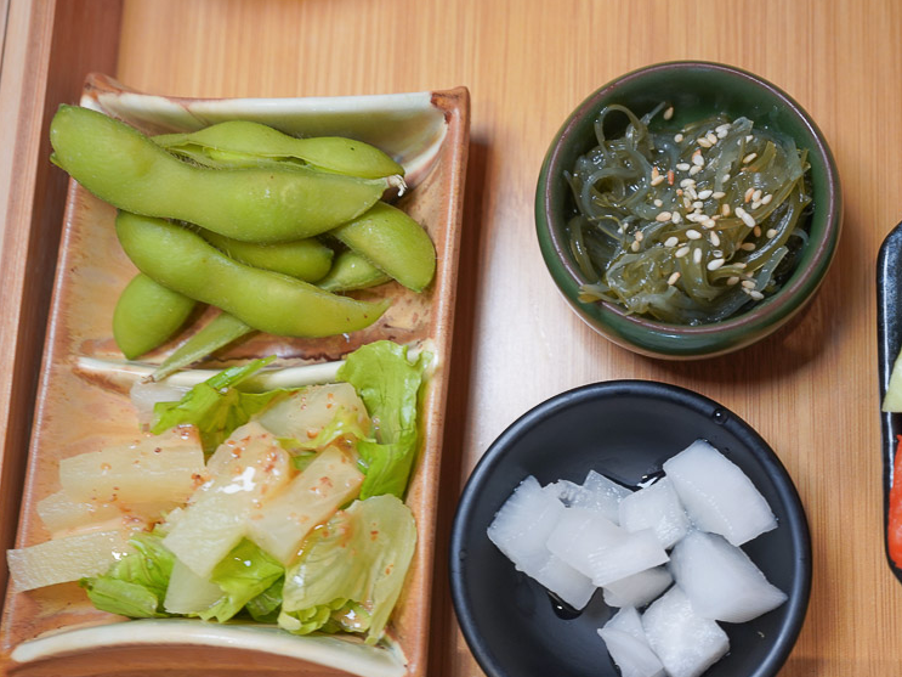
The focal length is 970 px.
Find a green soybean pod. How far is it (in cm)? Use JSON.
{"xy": [202, 187], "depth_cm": 20.9}
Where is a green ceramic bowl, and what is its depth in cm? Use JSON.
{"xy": [690, 106], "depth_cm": 21.1}
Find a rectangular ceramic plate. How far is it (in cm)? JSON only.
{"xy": [107, 411], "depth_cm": 22.5}
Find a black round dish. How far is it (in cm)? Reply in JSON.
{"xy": [572, 643], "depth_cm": 21.4}
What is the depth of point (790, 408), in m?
0.22
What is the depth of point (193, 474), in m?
0.20
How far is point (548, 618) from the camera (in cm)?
21.5
